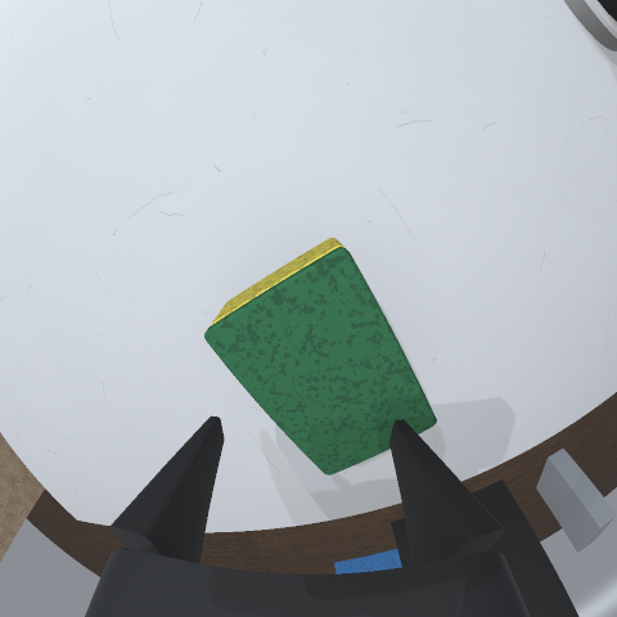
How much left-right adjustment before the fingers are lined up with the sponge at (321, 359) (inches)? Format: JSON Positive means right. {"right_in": 0.2}
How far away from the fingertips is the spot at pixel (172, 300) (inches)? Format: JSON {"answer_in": 3.4}
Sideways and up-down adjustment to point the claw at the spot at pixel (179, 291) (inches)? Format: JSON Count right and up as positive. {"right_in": -2.3, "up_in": 2.0}
